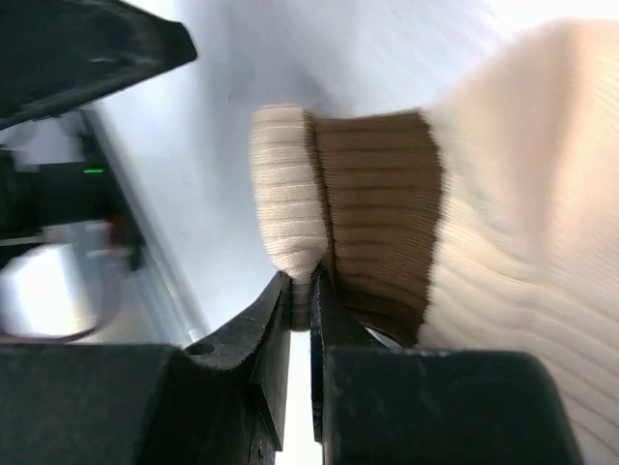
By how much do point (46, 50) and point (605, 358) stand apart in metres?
0.156

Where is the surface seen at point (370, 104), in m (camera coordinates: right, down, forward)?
(0.018, -0.042, 0.127)

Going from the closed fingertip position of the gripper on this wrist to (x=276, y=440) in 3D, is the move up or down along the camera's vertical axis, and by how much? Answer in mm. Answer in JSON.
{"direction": "down", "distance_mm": 22}

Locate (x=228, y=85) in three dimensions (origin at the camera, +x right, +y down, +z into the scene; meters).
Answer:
(-0.045, -0.074, 0.193)

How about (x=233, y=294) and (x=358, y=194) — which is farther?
(x=233, y=294)

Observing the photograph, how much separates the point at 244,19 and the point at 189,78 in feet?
0.226

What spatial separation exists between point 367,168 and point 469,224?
0.036m

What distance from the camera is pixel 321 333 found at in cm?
8.4

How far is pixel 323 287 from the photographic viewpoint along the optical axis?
0.392 ft

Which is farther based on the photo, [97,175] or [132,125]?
[97,175]

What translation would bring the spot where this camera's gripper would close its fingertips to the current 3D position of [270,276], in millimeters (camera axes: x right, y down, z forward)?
(-19, 5, 49)

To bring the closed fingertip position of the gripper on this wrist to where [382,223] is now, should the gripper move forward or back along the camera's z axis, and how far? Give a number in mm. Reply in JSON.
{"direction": "back", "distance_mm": 29}

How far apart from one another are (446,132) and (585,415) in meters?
0.077

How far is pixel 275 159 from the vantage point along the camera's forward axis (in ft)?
0.434

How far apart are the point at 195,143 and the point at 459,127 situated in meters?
0.179

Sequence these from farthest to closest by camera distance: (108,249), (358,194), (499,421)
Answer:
(108,249)
(358,194)
(499,421)

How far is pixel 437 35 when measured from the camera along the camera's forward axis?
105 millimetres

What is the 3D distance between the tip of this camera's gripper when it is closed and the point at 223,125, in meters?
0.103

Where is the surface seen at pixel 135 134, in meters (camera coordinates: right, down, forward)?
(-0.155, -0.082, 0.322)

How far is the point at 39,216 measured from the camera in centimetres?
35.2

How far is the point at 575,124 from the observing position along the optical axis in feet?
0.260

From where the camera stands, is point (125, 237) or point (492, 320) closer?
point (492, 320)

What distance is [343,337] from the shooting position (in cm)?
8.1

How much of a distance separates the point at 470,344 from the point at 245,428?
0.071 meters

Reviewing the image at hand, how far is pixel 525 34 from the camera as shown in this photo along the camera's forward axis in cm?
8.8

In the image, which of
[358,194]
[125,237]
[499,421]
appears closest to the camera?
[499,421]

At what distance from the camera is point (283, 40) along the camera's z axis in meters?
0.154
